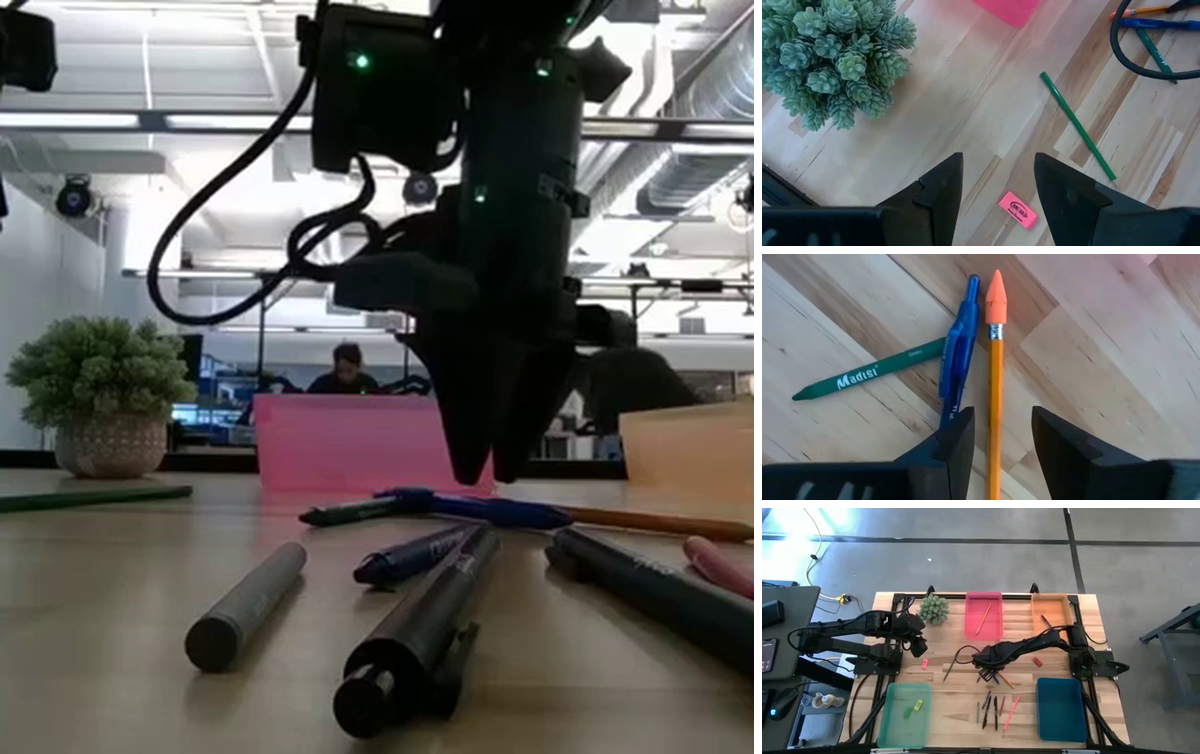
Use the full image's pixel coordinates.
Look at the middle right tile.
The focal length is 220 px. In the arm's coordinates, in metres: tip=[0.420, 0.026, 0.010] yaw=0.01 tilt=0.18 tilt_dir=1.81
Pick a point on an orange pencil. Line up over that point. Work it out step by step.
Orange pencil: pixel (995, 391)
Where the gripper would land: (1005, 407)
Error right in the image ≈ -0.006 m
Error up in the image ≈ 0.010 m
Image right, in the arm's axes = (cos(yaw), sin(yaw)) = (cos(0.01), sin(0.01)) = (1.000, 0.010)
Image up, in the arm's axes = (-sin(yaw), cos(yaw)) = (-0.010, 1.000)
Move = error right × image right + error up × image up = -0.006 × (1.000, 0.010) + 0.010 × (-0.010, 1.000) = (-0.006, 0.010) m
Target = tip + move = (0.420, 0.026) + (-0.006, 0.010) = (0.414, 0.036) m
Distance to move = √((-0.006)² + 0.010²) = 0.012 m
Lined up to begin with (within 0.02 m)? 0.012 < 0.02, so yes
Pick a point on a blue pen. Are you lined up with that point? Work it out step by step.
Blue pen: pixel (957, 356)
Where the gripper would land: (1005, 407)
Error right in the image ≈ -0.025 m
Error up in the image ≈ 0.028 m
Image right, in the arm's axes = (cos(yaw), sin(yaw)) = (cos(0.01), sin(0.01)) = (1.000, 0.010)
Image up, in the arm's axes = (-sin(yaw), cos(yaw)) = (-0.010, 1.000)
Move = error right × image right + error up × image up = -0.025 × (1.000, 0.010) + 0.028 × (-0.010, 1.000) = (-0.025, 0.028) m
Target = tip + move = (0.420, 0.026) + (-0.025, 0.028) = (0.395, 0.054) m
Distance to move = √((-0.025)² + 0.028²) = 0.038 m
Lined up (within 0.02 m)? 0.038 ≥ 0.02, so no
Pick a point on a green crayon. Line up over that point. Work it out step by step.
Green crayon: pixel (865, 377)
Where the gripper would land: (1005, 407)
Error right in the image ≈ -0.074 m
Error up in the image ≈ 0.017 m
Image right, in the arm's axes = (cos(yaw), sin(yaw)) = (cos(0.01), sin(0.01)) = (1.000, 0.010)
Image up, in the arm's axes = (-sin(yaw), cos(yaw)) = (-0.010, 1.000)
Move = error right × image right + error up × image up = -0.074 × (1.000, 0.010) + 0.017 × (-0.010, 1.000) = (-0.074, 0.016) m
Target = tip + move = (0.420, 0.026) + (-0.074, 0.016) = (0.346, 0.042) m
Distance to move = √((-0.074)² + 0.016²) = 0.076 m
Lined up to begin with (within 0.02 m)? 0.076 ≥ 0.02, so no
